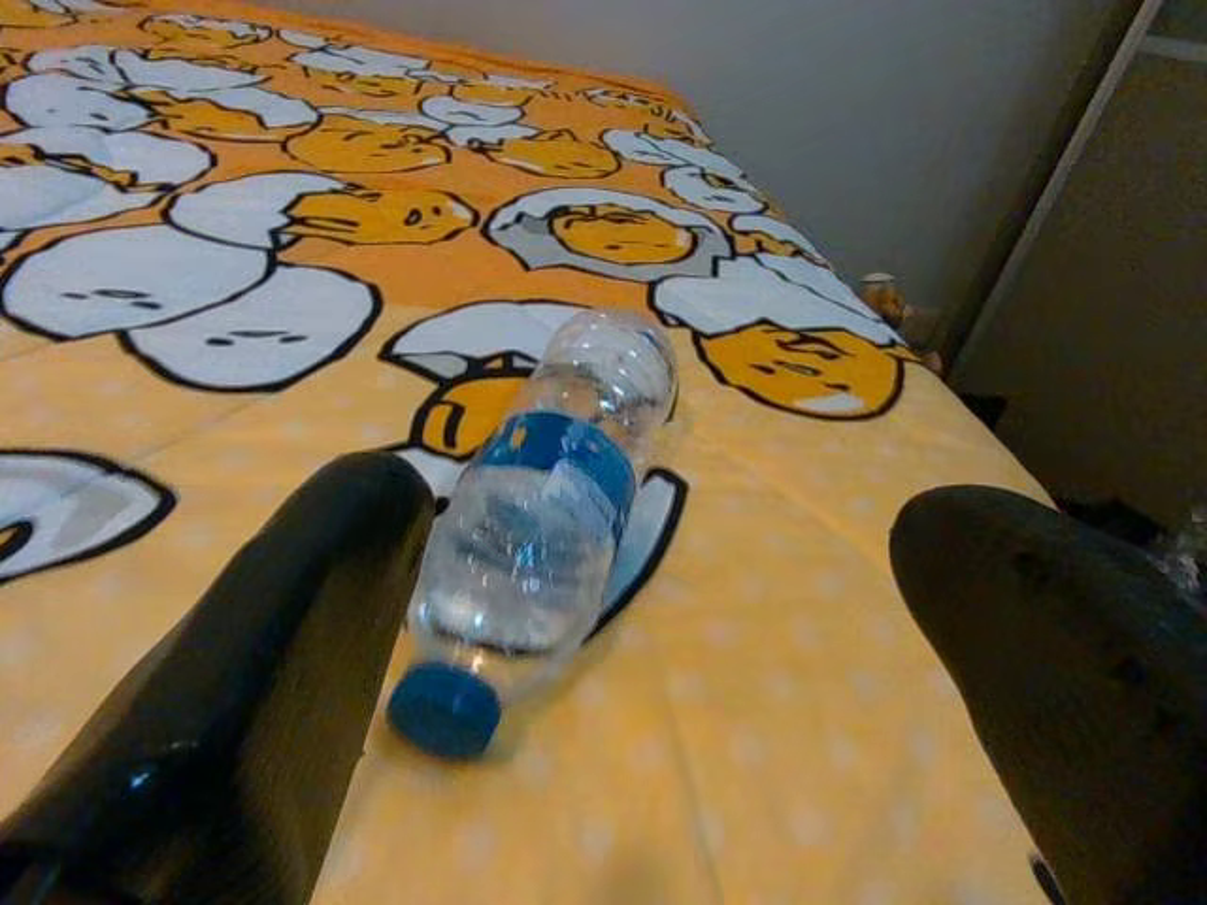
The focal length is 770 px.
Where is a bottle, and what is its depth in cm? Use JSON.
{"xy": [521, 545], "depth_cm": 23.8}
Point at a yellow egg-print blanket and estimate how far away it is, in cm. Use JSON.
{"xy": [298, 240], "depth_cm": 47.6}
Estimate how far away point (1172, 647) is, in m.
0.063
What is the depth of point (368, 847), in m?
0.190
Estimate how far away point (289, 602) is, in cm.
6.7
